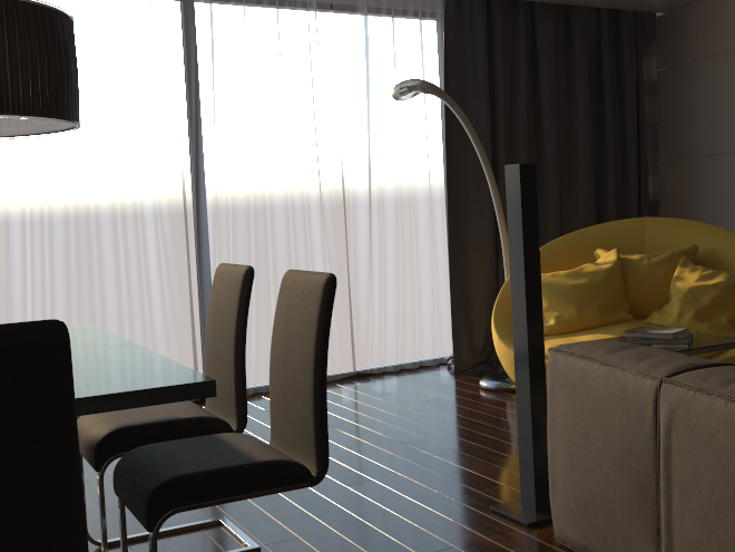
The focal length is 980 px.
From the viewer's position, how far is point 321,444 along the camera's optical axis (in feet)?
8.85

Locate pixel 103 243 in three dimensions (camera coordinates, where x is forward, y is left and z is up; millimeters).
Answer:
(5741, 1518, 188)

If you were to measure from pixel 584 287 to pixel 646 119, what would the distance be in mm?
2737

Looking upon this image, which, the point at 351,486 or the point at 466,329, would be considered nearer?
the point at 351,486

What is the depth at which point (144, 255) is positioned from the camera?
5.87 m

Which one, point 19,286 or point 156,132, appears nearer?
point 19,286

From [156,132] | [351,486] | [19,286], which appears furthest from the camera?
[156,132]

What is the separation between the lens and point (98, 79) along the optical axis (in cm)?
564

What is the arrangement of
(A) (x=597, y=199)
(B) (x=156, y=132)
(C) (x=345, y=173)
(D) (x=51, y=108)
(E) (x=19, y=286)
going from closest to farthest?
(D) (x=51, y=108) < (E) (x=19, y=286) < (B) (x=156, y=132) < (C) (x=345, y=173) < (A) (x=597, y=199)

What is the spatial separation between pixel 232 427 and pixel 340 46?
3.71m

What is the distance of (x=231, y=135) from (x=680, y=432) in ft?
14.0

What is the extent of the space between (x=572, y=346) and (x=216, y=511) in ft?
5.25

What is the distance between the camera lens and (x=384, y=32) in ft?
21.7

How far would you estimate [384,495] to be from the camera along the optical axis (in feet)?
12.8

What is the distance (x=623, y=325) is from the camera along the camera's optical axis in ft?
16.5

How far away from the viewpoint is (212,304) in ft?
11.8

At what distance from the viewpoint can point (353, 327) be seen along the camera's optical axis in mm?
6589

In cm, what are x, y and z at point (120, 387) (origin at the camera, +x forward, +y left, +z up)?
(228, 56, -25)

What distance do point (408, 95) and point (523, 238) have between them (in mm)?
1544

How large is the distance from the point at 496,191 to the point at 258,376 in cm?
190

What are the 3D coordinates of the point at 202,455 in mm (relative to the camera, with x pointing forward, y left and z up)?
(2719, 449, -488)

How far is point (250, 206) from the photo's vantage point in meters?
6.13
